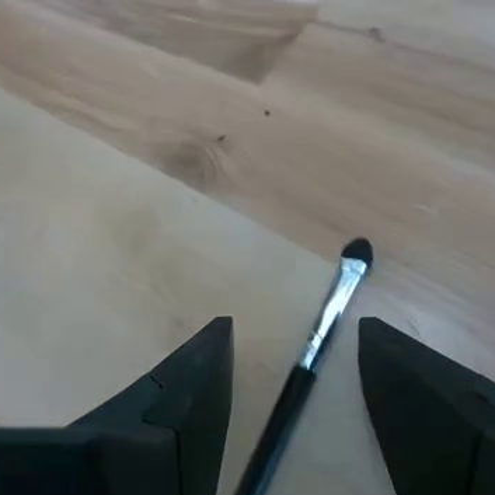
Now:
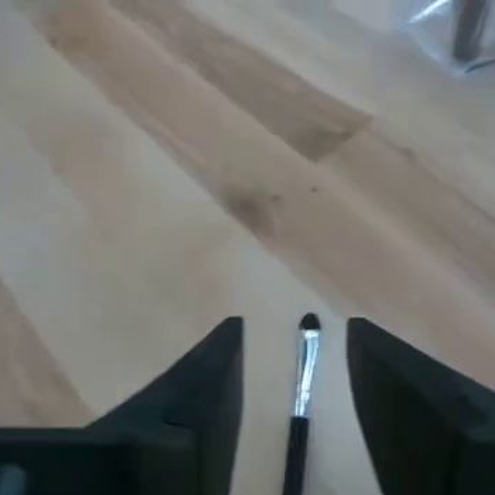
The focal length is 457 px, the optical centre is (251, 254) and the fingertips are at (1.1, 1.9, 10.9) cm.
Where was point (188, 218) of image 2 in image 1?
[117, 196]
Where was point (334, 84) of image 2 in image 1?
out of view
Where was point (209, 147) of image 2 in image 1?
[127, 105]
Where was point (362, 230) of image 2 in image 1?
[340, 146]
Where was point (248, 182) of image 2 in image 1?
[183, 132]
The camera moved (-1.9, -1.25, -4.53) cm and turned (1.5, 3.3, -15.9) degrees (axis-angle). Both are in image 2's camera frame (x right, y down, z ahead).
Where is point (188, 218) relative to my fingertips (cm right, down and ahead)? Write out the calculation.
Same point in image 1: (117, 196)
Lens distortion: small
Without the rotation = (117, 196) rotated by (-1.5, -3.3, 15.9) degrees = (109, 168)
Parallax in x = 109 - 188 = -79 px
Pixels from centre = 109 - 251 = -142 px
Depth = (focal length · move right - pixels from centre · move ahead) / parallax = (457 · (-1.9) - (-142) · (-4.53)) / (-79) = (-868.3 - 643.26) / (-79) = -1511.56 / (-79) = 19.1 cm
Right of the camera = (x - centre x) · depth / focal length = (188 - 251) · 19.1 / 457 = -2.6 cm
Down from the camera = (y - centre y) · depth / focal length = (218 - 254) · 19.1 / 457 = -1.5 cm
From the fingertips = (right, down, depth) - fingertips = (-2.6, -1.5, 19.1) - (1.1, 1.9, 10.9) = (-3.7, -3.4, 8.2) cm
Would closing now pinch that exact spot? no
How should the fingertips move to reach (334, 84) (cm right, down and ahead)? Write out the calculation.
Same point in image 1: out of view, so can't triangulate
Depth ≈ 22.4 cm
Right of the camera = (x - centre x) · depth / focal length = (334 - 251) · 22.4 / 457 = 4.1 cm
Down from the camera = (y - centre y) · depth / focal length = (84 - 254) · 22.4 / 457 = -8.3 cm
From the fingertips = (right, down, depth) - fingertips = (4.1, -8.3, 22.4) - (1.1, 1.9, 10.9) = (3.0, -10.2, 11.5) cm
Would closing now pinch that exact spot? no
